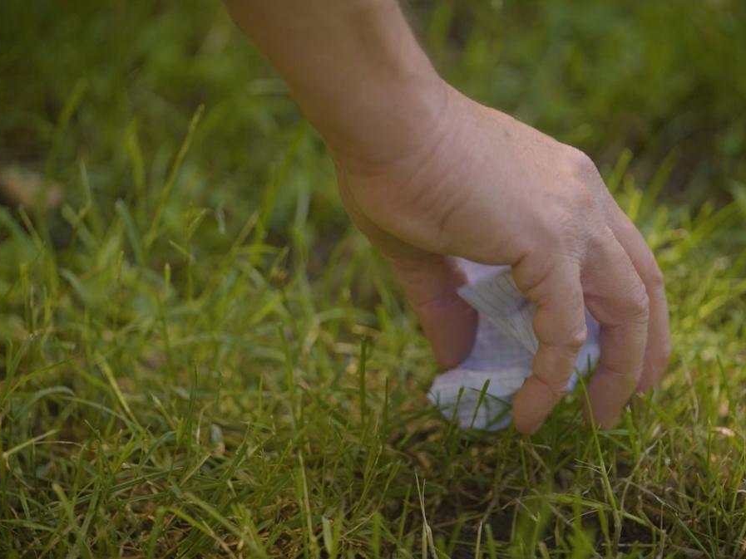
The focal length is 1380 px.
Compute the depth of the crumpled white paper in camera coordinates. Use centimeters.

62.3

